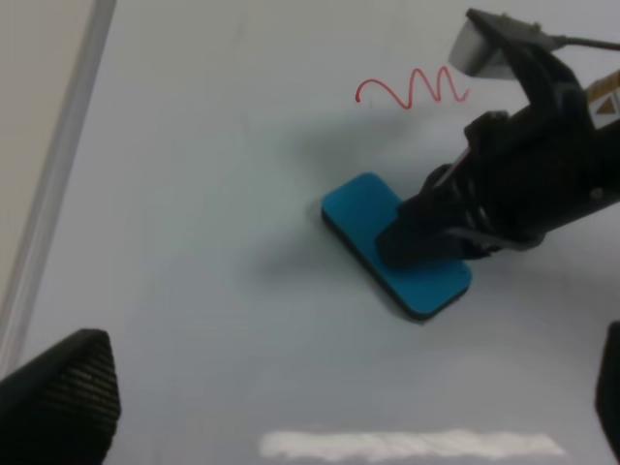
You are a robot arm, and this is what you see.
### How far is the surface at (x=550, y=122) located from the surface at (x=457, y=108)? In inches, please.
Roughly 8.8 in.

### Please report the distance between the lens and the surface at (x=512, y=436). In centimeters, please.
Roughly 32.7 cm.

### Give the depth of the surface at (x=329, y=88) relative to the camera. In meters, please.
Roughly 0.486 m.

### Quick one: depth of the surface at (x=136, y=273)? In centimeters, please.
Roughly 37.6 cm.

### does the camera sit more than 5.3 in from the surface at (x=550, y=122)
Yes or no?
Yes.

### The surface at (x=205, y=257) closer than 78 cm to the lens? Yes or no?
Yes.

